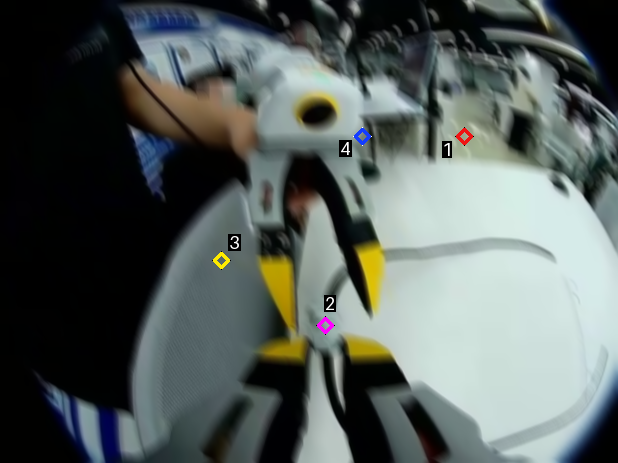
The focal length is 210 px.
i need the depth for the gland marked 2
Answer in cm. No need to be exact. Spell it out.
twelve centimetres

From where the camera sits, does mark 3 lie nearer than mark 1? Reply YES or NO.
YES

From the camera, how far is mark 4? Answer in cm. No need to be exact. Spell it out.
one hundred fifty-five centimetres

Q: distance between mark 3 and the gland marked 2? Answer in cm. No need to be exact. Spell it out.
twenty-one centimetres

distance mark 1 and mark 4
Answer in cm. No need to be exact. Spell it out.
two hundred twenty-five centimetres

